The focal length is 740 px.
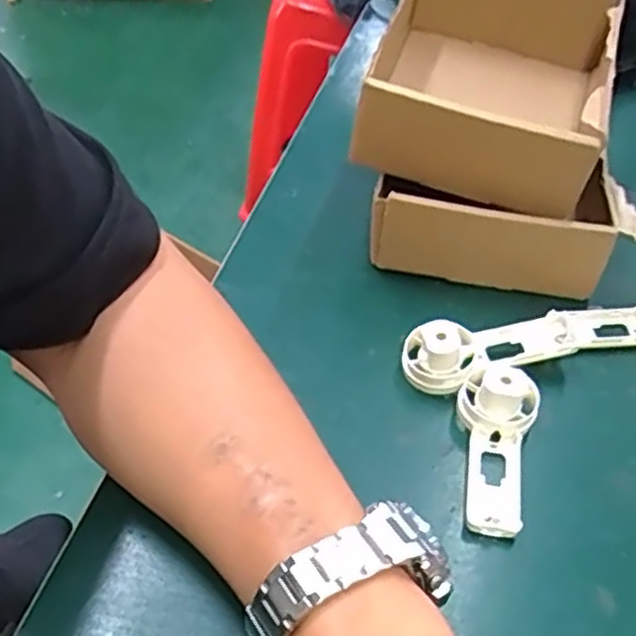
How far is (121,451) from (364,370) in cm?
14.9

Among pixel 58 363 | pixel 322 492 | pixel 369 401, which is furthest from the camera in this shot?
pixel 369 401

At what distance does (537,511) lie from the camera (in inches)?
13.87

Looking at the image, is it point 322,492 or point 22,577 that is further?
point 22,577

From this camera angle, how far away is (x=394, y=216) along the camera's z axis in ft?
1.427

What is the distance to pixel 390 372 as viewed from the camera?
0.409 meters

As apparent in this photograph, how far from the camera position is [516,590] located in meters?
0.326

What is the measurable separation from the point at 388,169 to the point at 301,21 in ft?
3.309

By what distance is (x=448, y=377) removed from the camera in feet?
1.277

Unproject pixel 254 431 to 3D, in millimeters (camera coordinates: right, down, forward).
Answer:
(-26, 47, 299)

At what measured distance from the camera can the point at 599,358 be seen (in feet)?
1.363

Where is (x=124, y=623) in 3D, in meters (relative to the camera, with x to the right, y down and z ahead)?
(-0.082, 0.130, 0.298)

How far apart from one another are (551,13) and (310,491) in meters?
0.374

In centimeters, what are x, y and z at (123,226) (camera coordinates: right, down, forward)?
(-8.5, -3.8, 33.2)

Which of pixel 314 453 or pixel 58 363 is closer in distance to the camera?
pixel 314 453

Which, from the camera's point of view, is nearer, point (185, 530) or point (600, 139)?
point (185, 530)

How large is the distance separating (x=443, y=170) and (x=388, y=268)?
0.220 ft

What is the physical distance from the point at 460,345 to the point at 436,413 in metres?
0.038

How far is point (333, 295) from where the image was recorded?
0.453 metres

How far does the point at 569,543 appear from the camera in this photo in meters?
0.340

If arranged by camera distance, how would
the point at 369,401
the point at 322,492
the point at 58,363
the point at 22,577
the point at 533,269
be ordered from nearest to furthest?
the point at 322,492, the point at 58,363, the point at 369,401, the point at 533,269, the point at 22,577

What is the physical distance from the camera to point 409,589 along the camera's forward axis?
26.7 centimetres

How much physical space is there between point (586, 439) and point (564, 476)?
2.5cm
